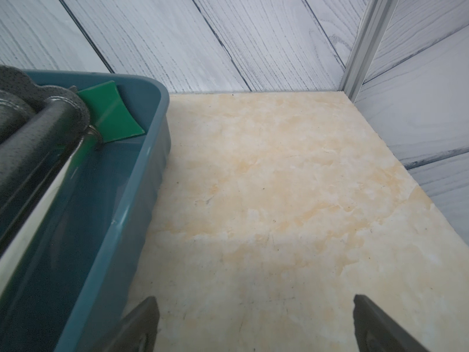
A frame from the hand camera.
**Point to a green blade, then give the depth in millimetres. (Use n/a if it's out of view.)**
(x=110, y=116), 229 mm

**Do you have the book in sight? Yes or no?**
No

